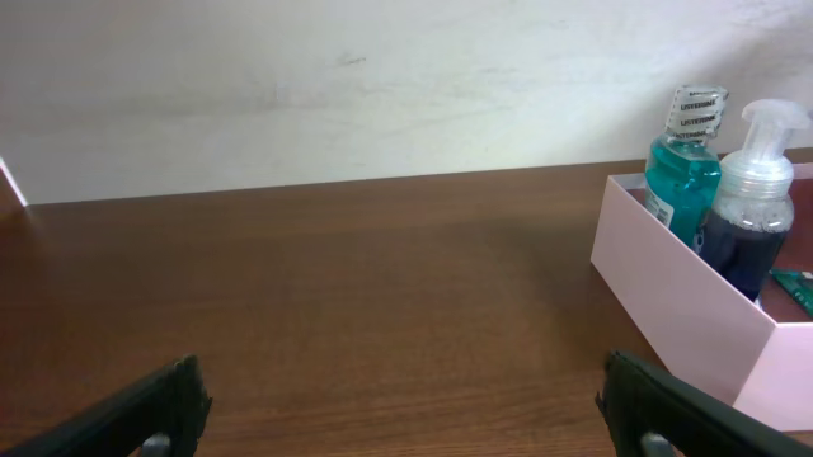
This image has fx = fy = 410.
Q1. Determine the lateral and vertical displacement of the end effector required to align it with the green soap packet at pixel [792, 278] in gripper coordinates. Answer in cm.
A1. Right: 34.1cm, down: 12.6cm.

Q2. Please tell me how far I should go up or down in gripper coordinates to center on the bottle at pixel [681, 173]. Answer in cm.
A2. Down: 2.1cm.

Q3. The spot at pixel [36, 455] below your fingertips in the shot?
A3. Yes.

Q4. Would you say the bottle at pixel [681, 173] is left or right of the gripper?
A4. Right.

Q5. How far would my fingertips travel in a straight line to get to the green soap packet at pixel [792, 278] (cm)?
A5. Approximately 43.3cm.

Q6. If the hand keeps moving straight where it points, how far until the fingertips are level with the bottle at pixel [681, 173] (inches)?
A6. Approximately 8.4in.

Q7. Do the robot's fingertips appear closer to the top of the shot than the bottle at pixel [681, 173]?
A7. No.

